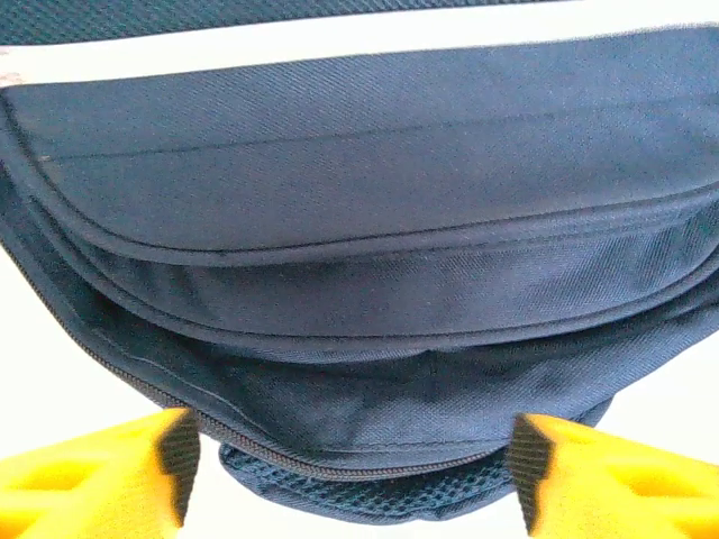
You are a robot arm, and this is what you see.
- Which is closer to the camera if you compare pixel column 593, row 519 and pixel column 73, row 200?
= pixel column 593, row 519
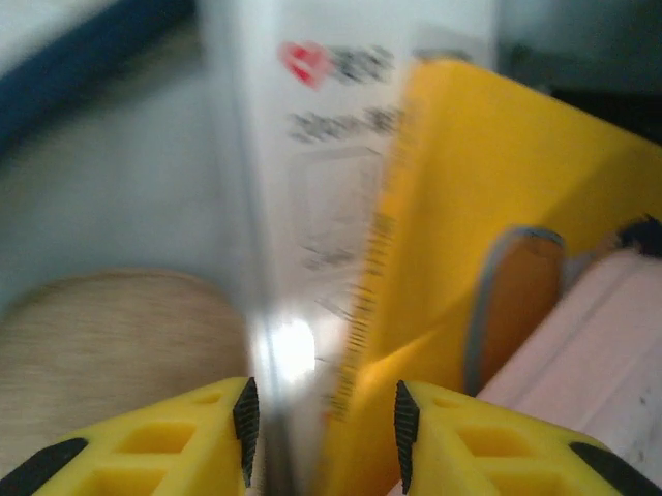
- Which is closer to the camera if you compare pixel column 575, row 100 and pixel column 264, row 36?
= pixel column 264, row 36
